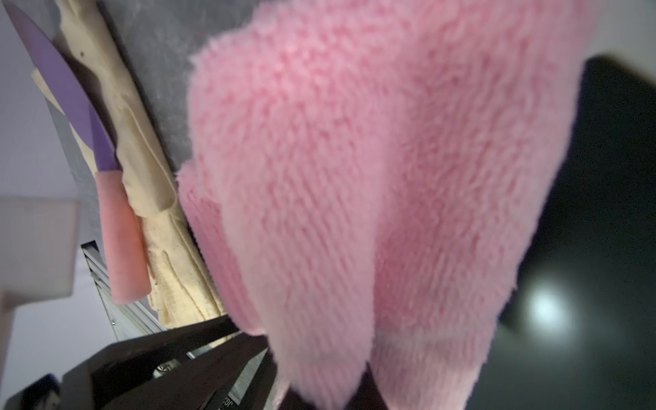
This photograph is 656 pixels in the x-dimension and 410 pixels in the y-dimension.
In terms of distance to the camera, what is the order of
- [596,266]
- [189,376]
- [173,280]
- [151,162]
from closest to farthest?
1. [596,266]
2. [189,376]
3. [151,162]
4. [173,280]

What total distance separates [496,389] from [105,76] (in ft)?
0.82

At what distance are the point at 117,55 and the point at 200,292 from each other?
0.480 ft

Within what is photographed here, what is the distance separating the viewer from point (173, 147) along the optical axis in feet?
0.46

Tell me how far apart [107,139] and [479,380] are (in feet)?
0.85

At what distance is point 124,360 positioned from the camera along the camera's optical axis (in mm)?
93

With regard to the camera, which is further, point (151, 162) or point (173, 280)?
point (173, 280)

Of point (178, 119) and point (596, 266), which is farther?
point (178, 119)

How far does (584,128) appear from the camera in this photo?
2.30 inches

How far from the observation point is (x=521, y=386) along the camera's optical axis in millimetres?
86

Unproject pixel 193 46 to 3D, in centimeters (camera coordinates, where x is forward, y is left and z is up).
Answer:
(10.7, 6.2, 6.7)

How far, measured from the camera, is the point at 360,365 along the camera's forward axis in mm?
71

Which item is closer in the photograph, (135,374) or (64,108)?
(135,374)

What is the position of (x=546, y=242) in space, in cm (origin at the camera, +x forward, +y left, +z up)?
(6.9, -6.6, -1.2)

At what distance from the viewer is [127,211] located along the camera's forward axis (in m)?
0.18

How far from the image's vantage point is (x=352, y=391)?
0.218 feet

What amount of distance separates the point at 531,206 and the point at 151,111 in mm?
189

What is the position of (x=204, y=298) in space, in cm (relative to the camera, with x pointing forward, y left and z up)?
(16.4, 8.7, -6.4)

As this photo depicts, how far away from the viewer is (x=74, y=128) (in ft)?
0.64

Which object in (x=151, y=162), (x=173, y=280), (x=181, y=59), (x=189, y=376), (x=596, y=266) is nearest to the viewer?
(x=596, y=266)

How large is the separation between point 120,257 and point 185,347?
124 millimetres

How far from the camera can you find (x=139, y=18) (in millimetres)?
118

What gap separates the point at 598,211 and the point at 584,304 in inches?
1.07
